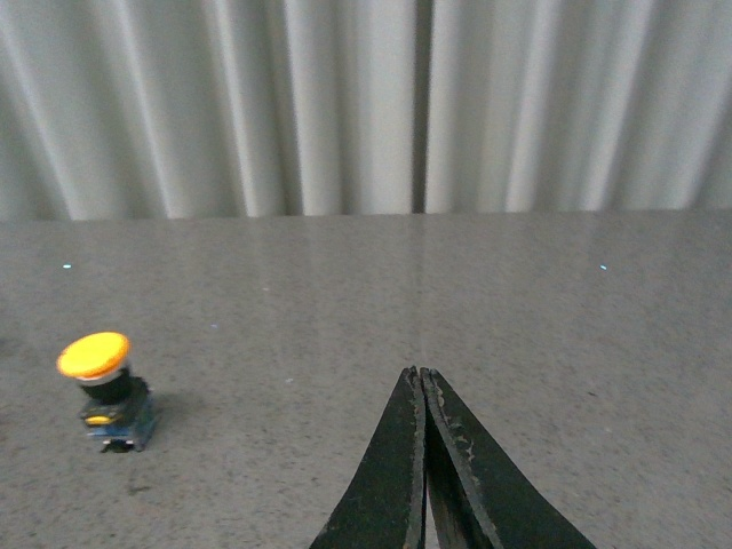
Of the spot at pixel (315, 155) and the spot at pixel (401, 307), the spot at pixel (315, 155) is higher.
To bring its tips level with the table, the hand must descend 0.182 metres.
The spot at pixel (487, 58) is 0.201 metres above the table.
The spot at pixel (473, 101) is 0.150 metres above the table.
